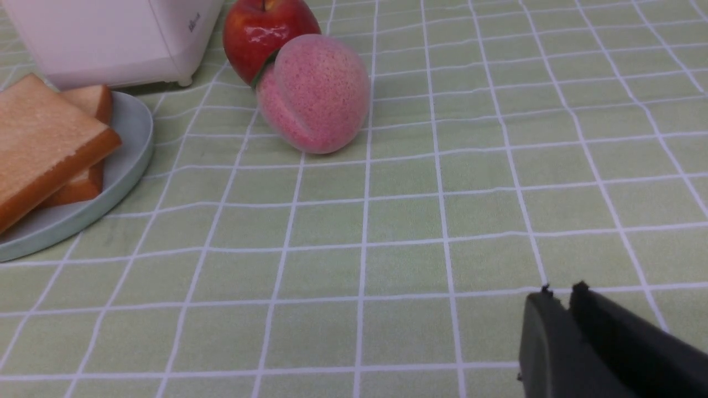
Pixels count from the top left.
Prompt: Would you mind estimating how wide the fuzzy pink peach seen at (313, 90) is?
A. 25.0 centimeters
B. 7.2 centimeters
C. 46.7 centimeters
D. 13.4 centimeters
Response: B

